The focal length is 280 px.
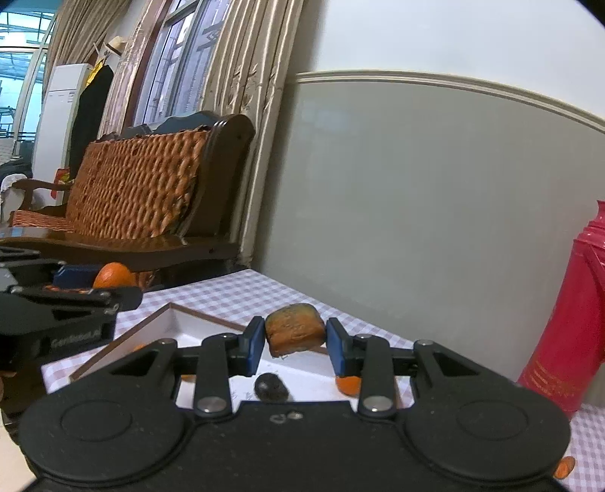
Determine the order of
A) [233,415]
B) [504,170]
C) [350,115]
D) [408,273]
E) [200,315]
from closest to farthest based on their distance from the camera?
[233,415] < [200,315] < [504,170] < [408,273] < [350,115]

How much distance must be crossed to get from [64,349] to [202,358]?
0.079 metres

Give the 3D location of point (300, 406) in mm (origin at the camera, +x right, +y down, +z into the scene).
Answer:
(1, 34, 58)

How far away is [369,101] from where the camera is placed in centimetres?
56.3

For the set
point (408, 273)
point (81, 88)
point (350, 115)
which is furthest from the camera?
point (81, 88)

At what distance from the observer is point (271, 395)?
0.933ft

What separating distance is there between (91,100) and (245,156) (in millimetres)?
1848

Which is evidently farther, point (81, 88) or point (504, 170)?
point (81, 88)

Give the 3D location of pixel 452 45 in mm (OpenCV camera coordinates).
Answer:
(361, -487, 436)

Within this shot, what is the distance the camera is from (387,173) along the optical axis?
1.836 ft

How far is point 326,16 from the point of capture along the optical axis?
24.25 inches

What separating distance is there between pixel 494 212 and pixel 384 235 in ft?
0.788

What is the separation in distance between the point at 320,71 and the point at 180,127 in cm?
46.5

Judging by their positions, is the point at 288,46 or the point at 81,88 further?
the point at 81,88

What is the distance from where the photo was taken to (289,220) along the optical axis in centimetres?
72.2

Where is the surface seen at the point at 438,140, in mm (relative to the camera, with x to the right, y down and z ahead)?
(289, -235, 486)

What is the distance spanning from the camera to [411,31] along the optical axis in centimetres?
48.6

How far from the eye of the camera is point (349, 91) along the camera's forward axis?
588mm

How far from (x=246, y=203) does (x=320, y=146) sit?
0.244 meters

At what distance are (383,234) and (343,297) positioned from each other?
0.575ft

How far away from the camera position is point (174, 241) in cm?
59.6

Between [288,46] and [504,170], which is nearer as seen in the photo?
[504,170]

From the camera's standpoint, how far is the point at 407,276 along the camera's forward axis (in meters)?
0.553
